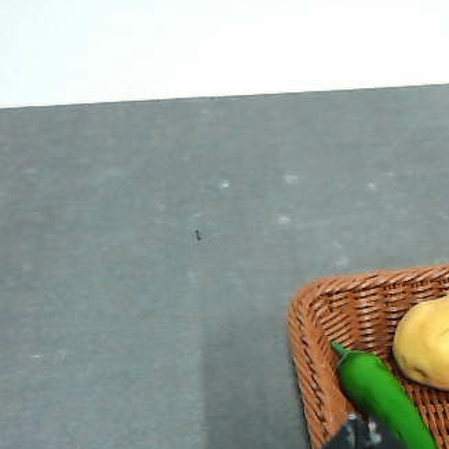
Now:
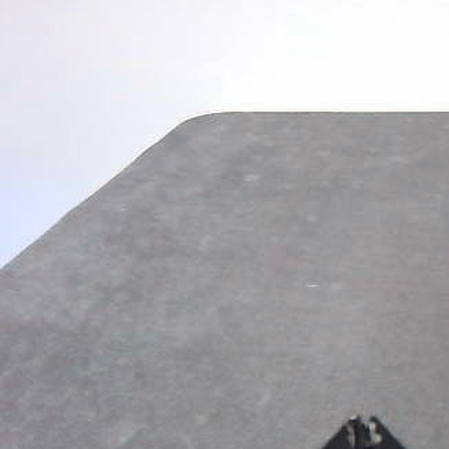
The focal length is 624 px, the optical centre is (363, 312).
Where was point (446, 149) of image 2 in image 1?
[162, 154]
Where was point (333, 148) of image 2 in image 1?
[41, 161]
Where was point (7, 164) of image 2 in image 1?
out of view
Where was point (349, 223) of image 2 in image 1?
[67, 268]
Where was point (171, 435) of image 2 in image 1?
out of view
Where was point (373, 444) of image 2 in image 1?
on the gripper
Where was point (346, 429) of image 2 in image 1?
on the gripper
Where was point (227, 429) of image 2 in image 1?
out of view
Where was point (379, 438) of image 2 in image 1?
on the gripper
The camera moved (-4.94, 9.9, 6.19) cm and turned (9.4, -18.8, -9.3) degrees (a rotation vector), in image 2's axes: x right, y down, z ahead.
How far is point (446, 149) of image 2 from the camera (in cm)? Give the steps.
Match in image 1: (162, 154)
Lens distortion: small
Without the rotation = (162, 154) rotated by (-9.4, 18.8, 9.3) degrees = (393, 252)
Disparity in y = 252 - 149 = 103 px
Pixels from centre = 252 - 312 = -60 px
Depth = (focal length × move down - pixels from centre × move ahead) / disparity = (624 × 9.9 - (-60) × 6.19) / 103 = (6177.6 - (-371.4)) / 103 = 6549 / 103 = 63.6 cm
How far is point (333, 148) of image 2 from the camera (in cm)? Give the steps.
Match in image 1: (41, 161)
Lens distortion: small
Without the rotation = (41, 161) rotated by (-9.4, 18.8, 9.3) degrees = (291, 248)
Disparity in y = 248 - 148 = 100 px
Pixels from centre = 248 - 312 = -64 px
Depth = (focal length × move down - pixels from centre × move ahead) / disparity = (624 × 9.9 - (-64) × 6.19) / 100 = (6177.6 - (-396.16)) / 100 = 6573.76 / 100 = 65.7 cm
